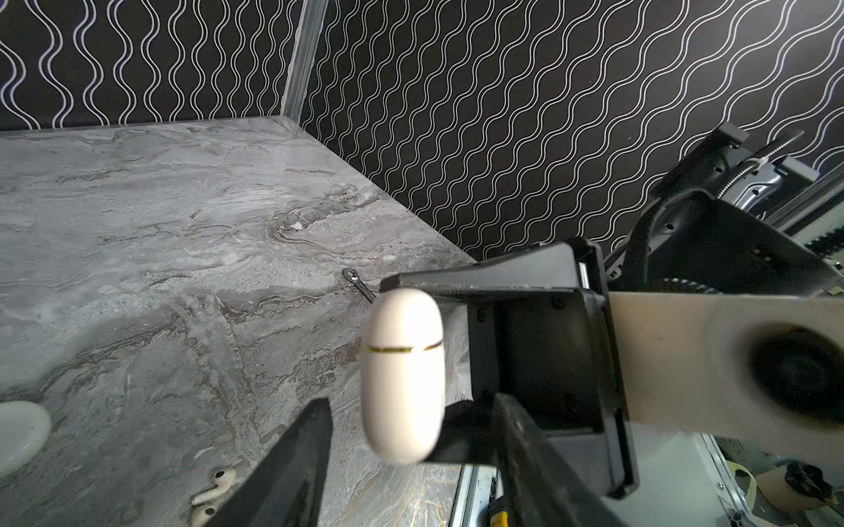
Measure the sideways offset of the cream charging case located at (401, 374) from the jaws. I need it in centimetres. 0.3 centimeters to the left
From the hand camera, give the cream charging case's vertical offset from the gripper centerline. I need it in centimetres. 1.9 centimeters up
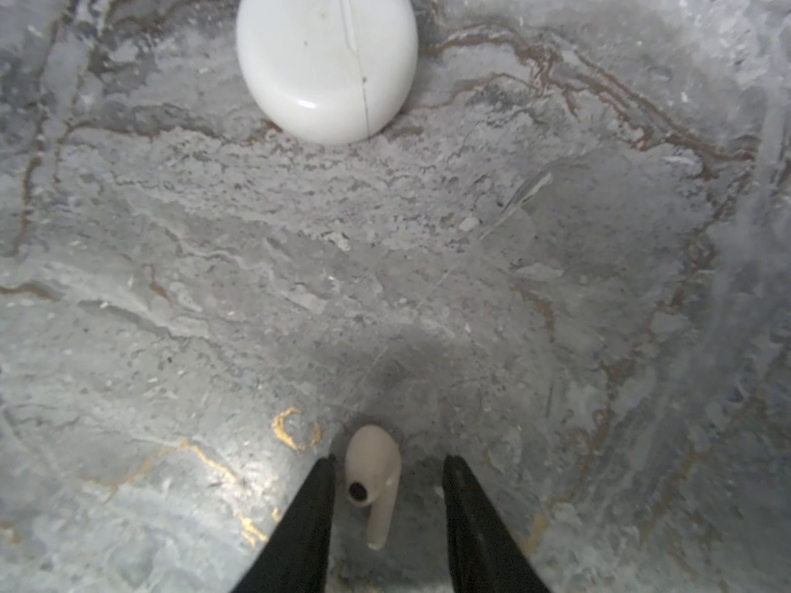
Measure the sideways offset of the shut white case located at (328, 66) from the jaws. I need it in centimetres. 1.5 centimeters to the left
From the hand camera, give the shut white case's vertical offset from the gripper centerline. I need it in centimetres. 9.7 centimeters up
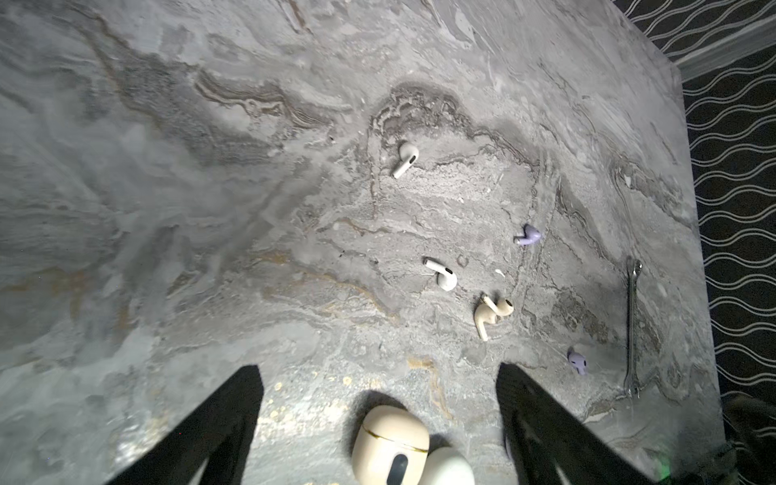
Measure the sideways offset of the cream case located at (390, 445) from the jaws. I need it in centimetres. 0.7 centimeters to the right
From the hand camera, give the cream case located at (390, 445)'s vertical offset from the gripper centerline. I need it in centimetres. 10.9 centimeters down
